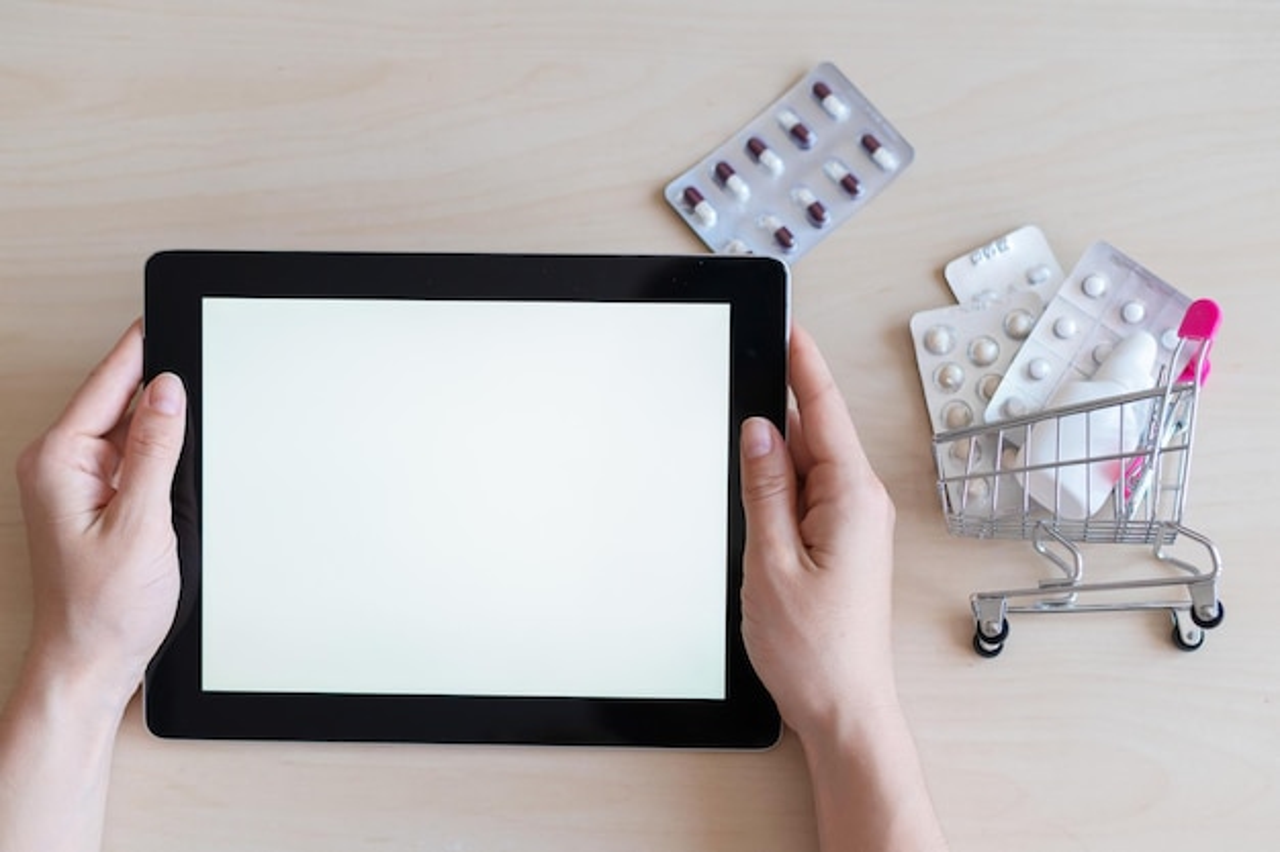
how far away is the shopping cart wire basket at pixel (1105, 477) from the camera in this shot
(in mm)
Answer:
The shopping cart wire basket at pixel (1105, 477) sits 671 mm from the camera.
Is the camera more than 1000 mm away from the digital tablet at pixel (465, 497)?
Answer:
No
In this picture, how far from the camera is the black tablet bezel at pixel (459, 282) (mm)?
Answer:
The distance between the lens and the black tablet bezel at pixel (459, 282) is 668 mm.
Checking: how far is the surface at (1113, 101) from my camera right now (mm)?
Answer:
The surface at (1113, 101) lies at roughly 715 mm from the camera.
